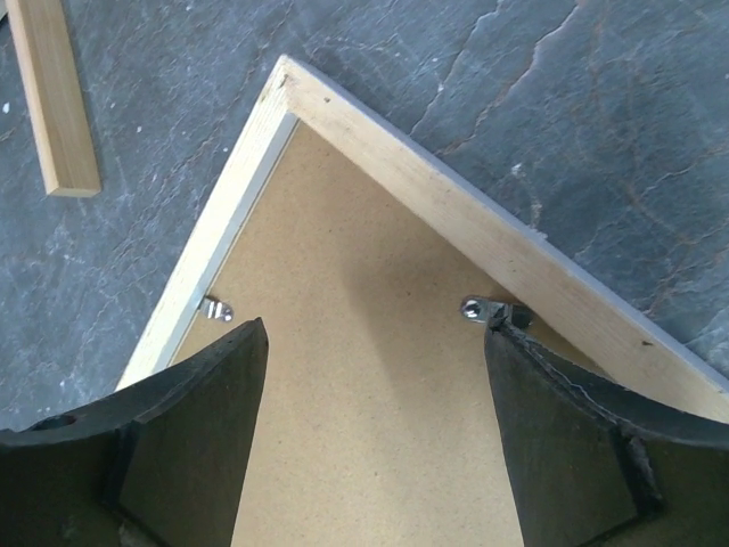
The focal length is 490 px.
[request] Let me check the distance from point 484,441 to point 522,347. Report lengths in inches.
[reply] 2.3 inches
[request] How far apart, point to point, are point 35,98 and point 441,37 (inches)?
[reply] 8.5 inches
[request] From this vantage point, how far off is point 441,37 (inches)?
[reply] 6.6 inches
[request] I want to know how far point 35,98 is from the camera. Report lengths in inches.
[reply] 10.1 inches
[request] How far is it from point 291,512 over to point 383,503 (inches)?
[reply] 1.8 inches
